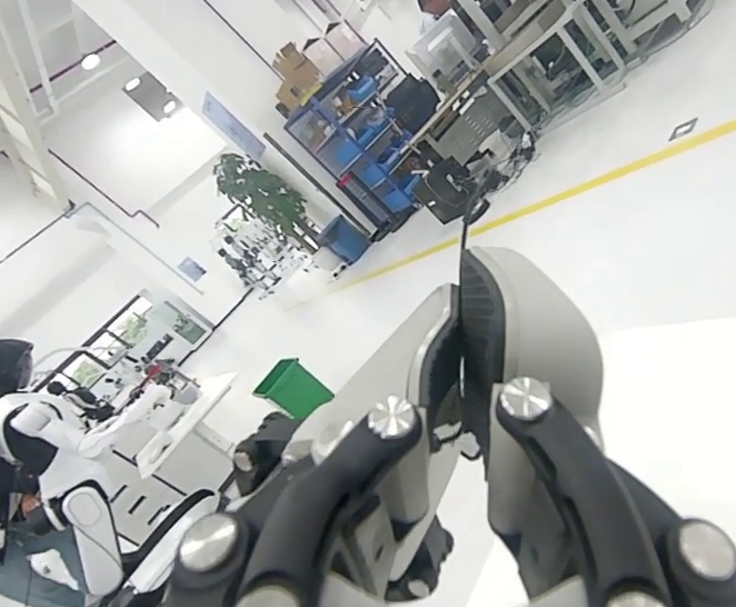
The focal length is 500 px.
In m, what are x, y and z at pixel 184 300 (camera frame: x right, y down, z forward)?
(-2.380, -0.067, 7.284)

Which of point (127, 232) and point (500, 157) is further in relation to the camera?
point (127, 232)

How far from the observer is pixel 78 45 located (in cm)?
709.5

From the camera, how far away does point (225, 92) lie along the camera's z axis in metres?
4.888

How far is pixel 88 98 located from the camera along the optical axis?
7.218 metres

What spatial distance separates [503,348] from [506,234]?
298.6 cm

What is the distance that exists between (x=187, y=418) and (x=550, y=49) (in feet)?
12.083

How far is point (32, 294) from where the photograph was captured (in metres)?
7.308

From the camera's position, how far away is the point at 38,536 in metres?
2.634

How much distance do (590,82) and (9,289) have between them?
7.363 m

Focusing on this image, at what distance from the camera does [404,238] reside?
15.856 feet

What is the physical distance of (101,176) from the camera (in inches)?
284.11

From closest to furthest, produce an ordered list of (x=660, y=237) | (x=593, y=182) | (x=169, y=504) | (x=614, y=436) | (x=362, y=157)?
1. (x=614, y=436)
2. (x=660, y=237)
3. (x=593, y=182)
4. (x=169, y=504)
5. (x=362, y=157)

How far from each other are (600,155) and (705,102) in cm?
62.3

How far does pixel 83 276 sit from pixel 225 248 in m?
1.921

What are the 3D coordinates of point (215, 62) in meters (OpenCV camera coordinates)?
(-1.365, -2.268, 4.857)

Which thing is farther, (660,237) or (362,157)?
(362,157)

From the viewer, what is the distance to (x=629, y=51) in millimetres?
3225

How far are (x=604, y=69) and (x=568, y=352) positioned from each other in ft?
13.922

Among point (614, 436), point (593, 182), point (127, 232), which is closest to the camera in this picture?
point (614, 436)

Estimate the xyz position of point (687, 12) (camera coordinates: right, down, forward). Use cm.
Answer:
(209.8, -191.4, 282.3)

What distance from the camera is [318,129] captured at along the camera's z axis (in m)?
4.994

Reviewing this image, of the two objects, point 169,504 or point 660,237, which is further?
point 169,504
